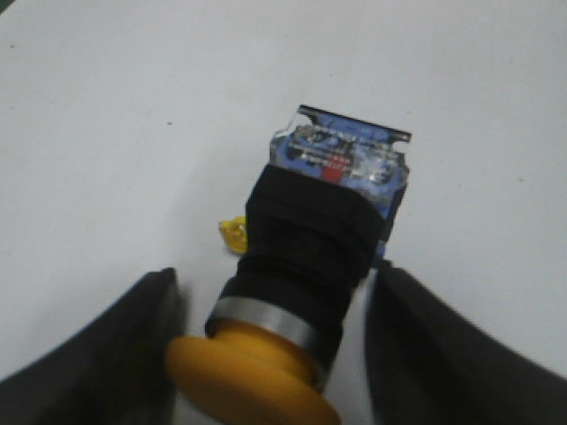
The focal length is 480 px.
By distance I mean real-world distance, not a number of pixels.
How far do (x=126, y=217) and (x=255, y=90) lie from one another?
0.226ft

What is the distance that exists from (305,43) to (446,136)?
0.071 meters

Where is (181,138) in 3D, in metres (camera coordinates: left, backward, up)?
(0.036, -0.172, 0.027)

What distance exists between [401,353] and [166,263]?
75 millimetres

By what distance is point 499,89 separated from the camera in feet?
0.592

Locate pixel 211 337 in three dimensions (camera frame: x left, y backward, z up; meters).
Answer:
(0.016, -0.109, -0.028)

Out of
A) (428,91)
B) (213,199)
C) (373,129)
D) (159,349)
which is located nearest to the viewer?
(159,349)

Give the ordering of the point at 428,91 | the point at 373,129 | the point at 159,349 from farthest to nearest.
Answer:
the point at 428,91
the point at 373,129
the point at 159,349

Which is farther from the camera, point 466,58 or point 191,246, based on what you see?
point 466,58

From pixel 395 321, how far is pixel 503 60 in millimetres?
132

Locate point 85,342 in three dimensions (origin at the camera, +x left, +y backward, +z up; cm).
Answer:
(3.4, -8.5, -2.2)

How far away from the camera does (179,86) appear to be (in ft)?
0.611

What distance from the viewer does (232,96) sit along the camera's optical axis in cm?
18.3

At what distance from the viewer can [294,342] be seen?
0.098m

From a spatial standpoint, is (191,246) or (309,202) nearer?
(309,202)

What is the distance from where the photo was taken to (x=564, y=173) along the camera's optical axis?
0.524 ft

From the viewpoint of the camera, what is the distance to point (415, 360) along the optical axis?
93mm

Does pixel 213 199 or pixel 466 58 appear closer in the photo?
pixel 213 199

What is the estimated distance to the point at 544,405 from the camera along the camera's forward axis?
0.216 ft

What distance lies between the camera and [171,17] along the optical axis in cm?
21.0

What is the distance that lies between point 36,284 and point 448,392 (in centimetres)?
11.7

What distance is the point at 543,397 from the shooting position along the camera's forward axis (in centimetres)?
6.8

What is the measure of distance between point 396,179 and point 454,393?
0.058m
